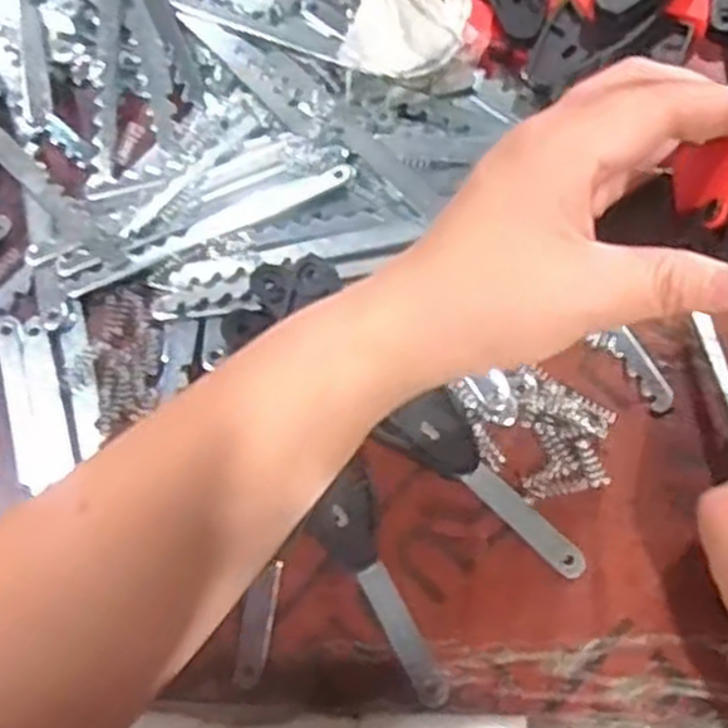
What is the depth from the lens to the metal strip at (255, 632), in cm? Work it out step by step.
Opposite edges: (271, 562), (249, 689)
True span parallel to the image plane ≈ 5.4 cm
Span in pixels = √((271 − 249)² + (689 − 562)²) = 129 px
Focal length ≈ 910 px
Depth = focal length × true span ÷ span in pixels = 910 × 5.4 ÷ 129 = 38.1 cm
